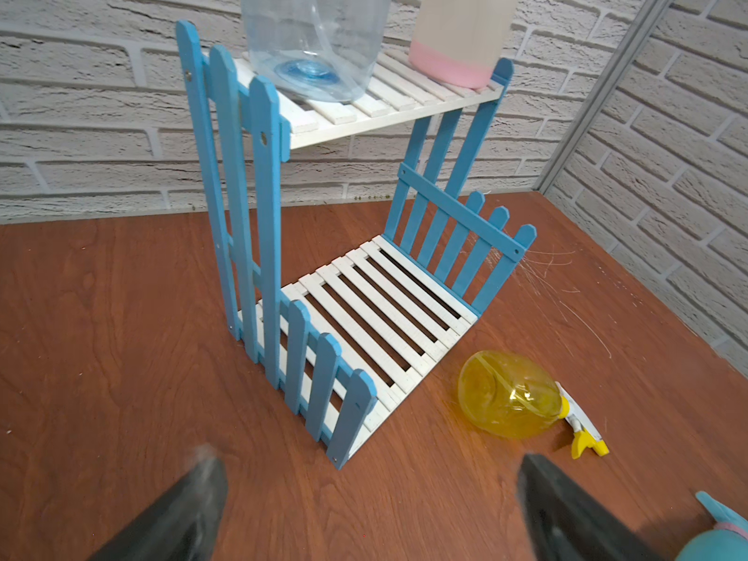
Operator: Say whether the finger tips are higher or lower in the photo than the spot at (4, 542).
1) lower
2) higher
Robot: 2
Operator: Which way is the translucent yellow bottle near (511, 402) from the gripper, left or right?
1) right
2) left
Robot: 1
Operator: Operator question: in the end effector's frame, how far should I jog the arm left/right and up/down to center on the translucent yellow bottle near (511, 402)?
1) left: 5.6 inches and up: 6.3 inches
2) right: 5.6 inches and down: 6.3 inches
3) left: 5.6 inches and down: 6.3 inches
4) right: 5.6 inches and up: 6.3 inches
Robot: 2
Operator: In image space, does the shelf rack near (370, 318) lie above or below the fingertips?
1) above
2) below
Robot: 1
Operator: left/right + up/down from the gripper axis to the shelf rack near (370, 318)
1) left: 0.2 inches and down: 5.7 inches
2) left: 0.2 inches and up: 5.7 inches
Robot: 1
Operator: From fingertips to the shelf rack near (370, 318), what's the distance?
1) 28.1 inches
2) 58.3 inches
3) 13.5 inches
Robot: 3
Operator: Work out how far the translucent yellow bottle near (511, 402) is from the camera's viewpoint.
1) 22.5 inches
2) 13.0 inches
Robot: 2
